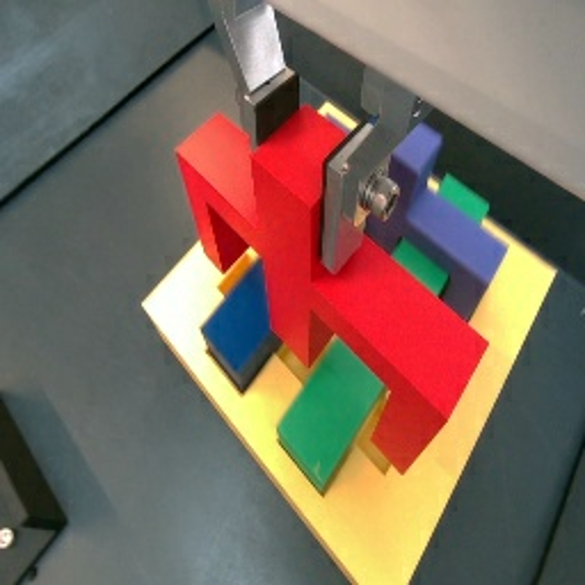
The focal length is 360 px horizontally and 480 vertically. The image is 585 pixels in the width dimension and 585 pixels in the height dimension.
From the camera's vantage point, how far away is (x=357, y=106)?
0.416m

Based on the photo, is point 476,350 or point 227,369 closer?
point 476,350

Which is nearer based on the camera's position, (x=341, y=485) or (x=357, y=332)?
(x=357, y=332)

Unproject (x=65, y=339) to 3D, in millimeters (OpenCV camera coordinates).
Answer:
(-203, 33, 325)

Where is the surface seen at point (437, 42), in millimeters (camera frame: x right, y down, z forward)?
(28, -34, 64)

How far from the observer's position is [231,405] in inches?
9.62

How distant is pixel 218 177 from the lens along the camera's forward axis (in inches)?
7.03

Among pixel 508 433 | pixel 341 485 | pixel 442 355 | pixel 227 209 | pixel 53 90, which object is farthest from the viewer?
pixel 53 90

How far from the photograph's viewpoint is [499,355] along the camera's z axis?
0.252 m

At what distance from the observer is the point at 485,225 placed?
30.5 centimetres

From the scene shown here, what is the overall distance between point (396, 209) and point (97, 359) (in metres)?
0.271

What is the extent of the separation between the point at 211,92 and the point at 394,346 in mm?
393

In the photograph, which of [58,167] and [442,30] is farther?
[58,167]

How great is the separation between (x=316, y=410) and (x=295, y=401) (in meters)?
0.013

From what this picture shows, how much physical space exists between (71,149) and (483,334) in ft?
1.482

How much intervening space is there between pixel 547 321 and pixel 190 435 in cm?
32.3

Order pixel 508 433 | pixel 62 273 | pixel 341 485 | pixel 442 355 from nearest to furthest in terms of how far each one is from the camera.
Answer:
pixel 442 355 → pixel 341 485 → pixel 508 433 → pixel 62 273

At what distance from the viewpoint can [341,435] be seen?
0.208m

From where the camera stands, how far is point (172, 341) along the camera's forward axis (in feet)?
0.864

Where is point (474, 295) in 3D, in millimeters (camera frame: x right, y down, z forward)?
(127, 2, 239)

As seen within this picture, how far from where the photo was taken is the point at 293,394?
24.6 cm

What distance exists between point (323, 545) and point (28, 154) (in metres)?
0.422

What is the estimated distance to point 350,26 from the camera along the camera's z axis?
2.97 inches
